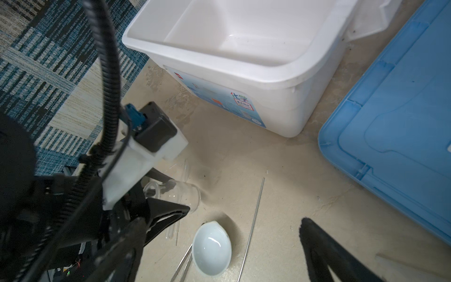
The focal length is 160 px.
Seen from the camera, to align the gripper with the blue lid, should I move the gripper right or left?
right
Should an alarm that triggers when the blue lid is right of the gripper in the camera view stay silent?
no
